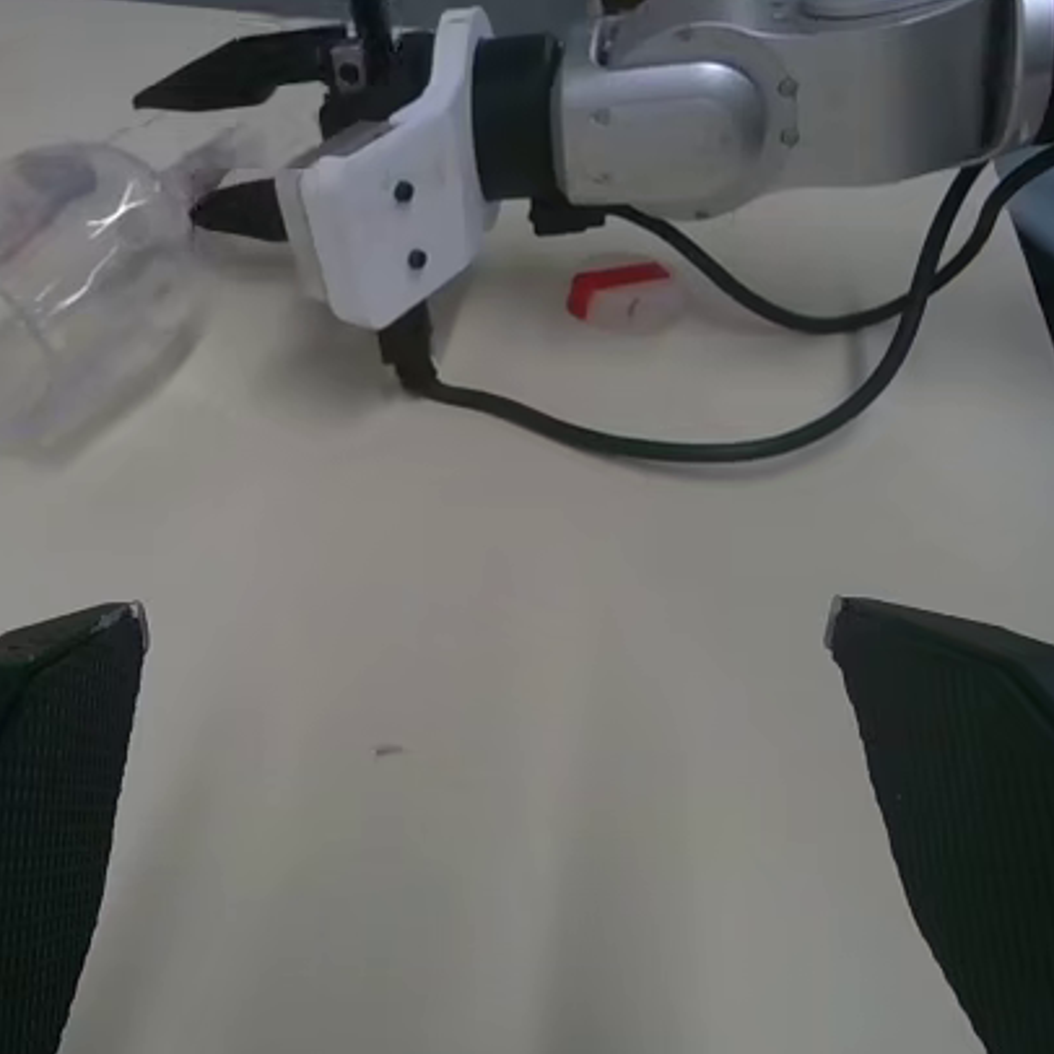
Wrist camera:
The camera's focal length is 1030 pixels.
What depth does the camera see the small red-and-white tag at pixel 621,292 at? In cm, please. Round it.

35

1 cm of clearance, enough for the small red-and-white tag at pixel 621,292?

No.

